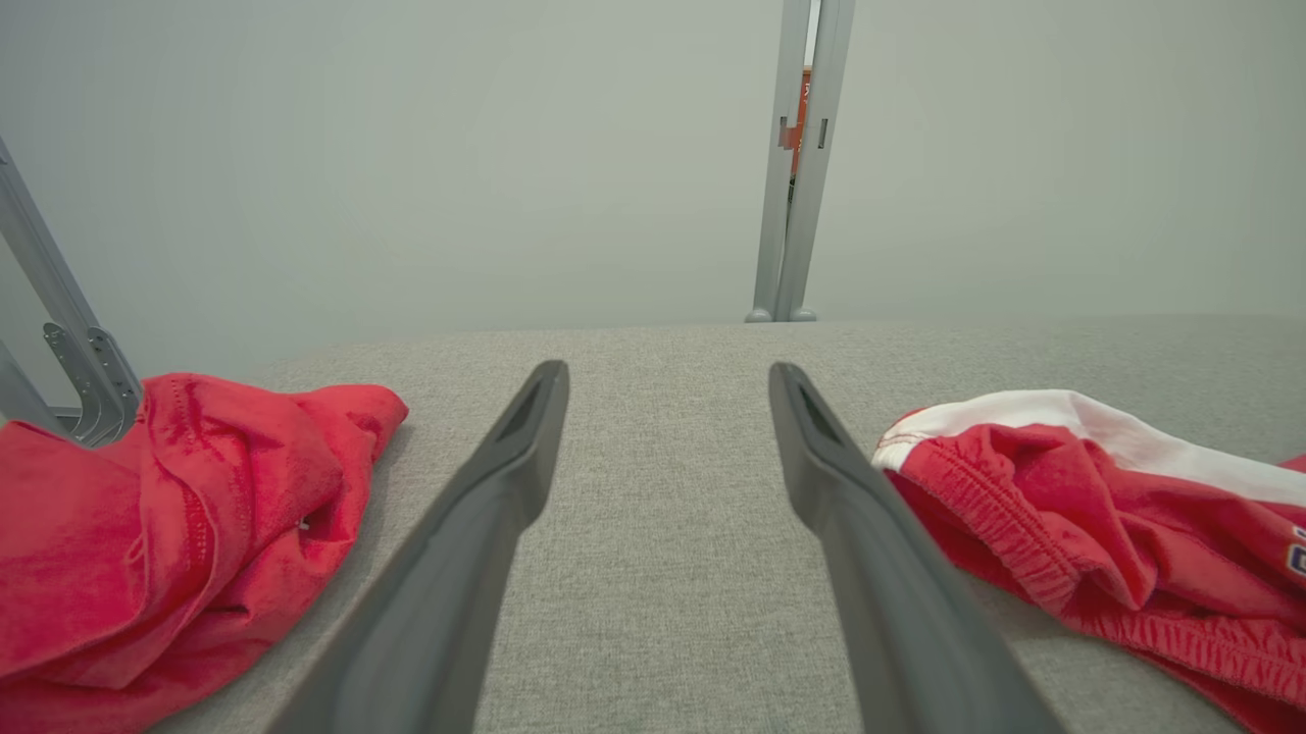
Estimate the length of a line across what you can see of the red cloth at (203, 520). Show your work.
Physical size ≈ 11.6 cm
Opposite edges: (203, 376), (203, 696)
Apparent size = 696 - 376 = 320 px
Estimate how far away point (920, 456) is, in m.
0.19
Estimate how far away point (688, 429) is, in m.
0.29
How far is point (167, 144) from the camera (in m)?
0.58
